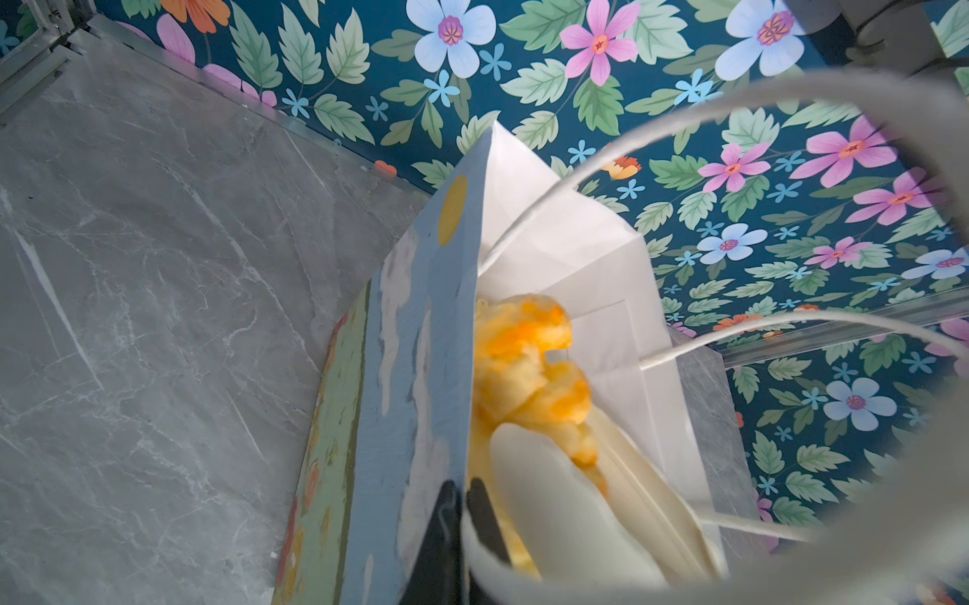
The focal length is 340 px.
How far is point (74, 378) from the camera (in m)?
0.25
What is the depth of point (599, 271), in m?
0.21
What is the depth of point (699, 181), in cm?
44.5
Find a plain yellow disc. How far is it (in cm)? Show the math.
Location: (452, 208)
Edge pixels: (442, 245), (462, 174)
Size in the image = √((462 - 442)² + (245 - 174)²) = 74 px
Real size ≈ 3.1 cm
Depth = focal length · real size / size in the image = 340 · 3.1 / 74 = 14.2 cm
